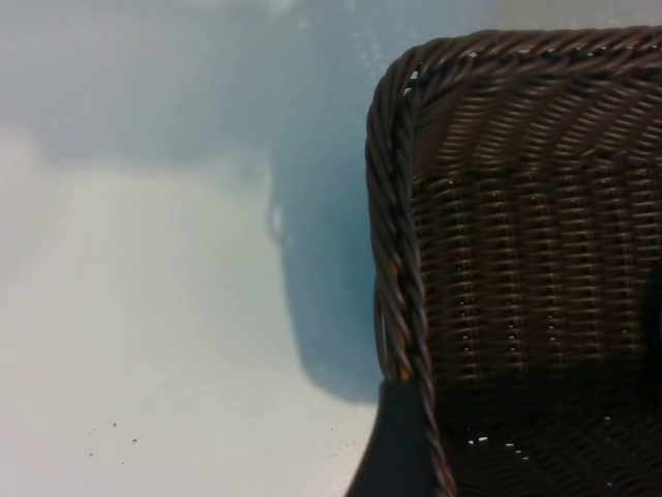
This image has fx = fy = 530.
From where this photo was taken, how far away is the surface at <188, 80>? Roughly 41.8 centimetres from the viewpoint.
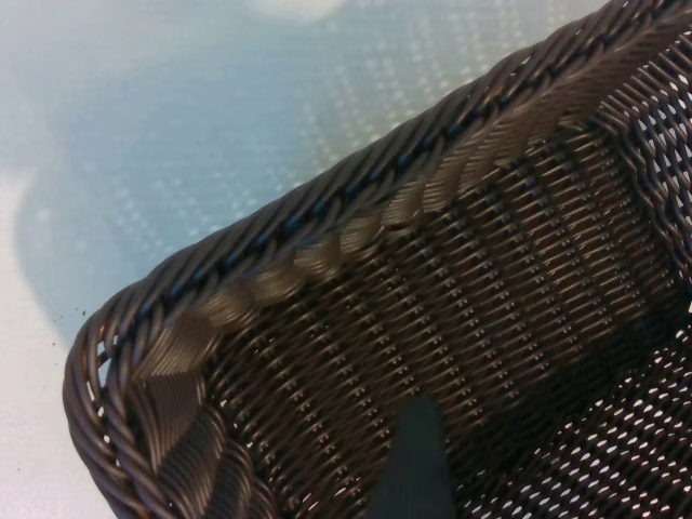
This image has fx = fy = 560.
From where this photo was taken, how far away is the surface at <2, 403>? Roughly 28.5 centimetres from the viewpoint.
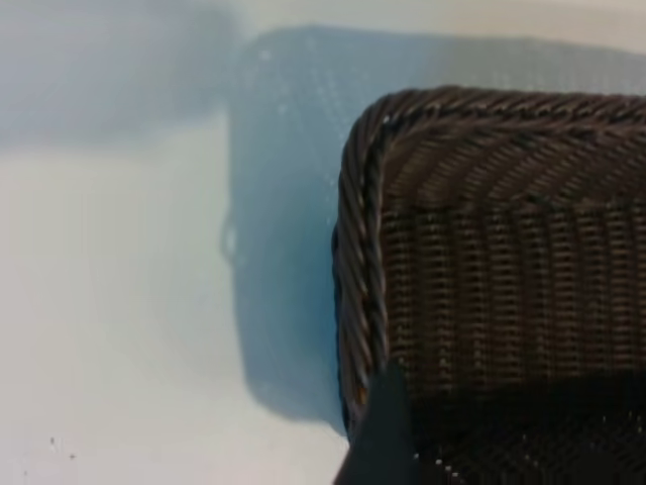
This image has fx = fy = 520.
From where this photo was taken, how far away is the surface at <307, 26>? Roughly 47.1 centimetres from the viewpoint.
